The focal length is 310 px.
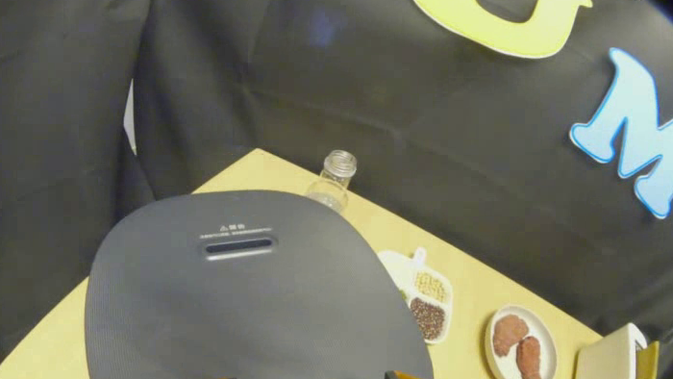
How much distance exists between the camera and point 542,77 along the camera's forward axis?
1.462ft

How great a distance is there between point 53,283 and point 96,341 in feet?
2.533

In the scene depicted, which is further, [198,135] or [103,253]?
[198,135]

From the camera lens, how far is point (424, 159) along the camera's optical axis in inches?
24.67

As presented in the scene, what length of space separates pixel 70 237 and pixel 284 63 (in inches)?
28.57

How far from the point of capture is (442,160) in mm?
612

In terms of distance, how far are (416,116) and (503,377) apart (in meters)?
0.564

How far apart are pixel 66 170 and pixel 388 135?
744 mm

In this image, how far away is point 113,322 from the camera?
0.148 m

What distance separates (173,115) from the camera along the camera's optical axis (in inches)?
28.09

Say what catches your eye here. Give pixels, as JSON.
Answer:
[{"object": "rice cooker", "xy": [243, 296]}]

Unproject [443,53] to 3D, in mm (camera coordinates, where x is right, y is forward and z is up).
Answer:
(199, 501, 298)

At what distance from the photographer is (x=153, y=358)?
14.1cm

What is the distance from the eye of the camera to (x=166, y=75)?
25.12 inches

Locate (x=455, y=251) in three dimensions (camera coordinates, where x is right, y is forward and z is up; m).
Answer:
(0.272, 0.649, -0.149)

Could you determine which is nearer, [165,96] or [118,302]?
[118,302]

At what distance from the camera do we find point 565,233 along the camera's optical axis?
0.565 m
